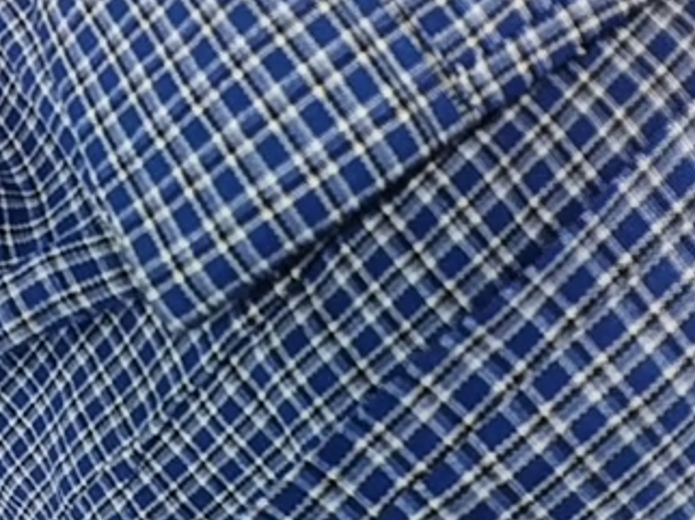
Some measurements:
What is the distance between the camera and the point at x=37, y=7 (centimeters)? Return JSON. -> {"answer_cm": 11.7}
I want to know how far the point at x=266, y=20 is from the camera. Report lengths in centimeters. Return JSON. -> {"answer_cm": 10.0}
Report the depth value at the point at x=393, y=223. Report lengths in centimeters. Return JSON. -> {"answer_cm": 11.0}
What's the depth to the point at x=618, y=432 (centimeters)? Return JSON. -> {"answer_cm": 9.8}
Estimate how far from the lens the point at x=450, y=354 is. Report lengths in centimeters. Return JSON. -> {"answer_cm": 10.5}
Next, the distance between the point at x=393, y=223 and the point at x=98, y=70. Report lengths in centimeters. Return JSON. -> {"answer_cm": 5.2}
